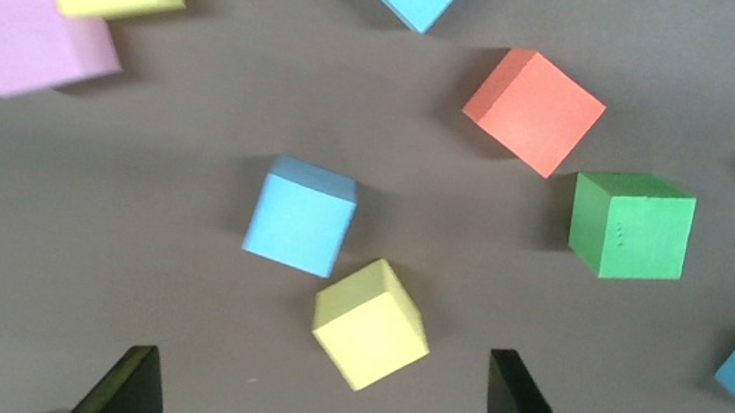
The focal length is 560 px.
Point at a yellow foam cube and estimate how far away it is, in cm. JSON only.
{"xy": [369, 329], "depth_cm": 40.6}
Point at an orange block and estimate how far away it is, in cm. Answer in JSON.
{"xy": [528, 105], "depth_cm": 36.2}
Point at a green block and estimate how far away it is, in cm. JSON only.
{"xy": [630, 217], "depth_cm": 38.4}
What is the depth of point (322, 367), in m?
0.484
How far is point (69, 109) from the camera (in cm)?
42.1
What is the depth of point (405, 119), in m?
0.425
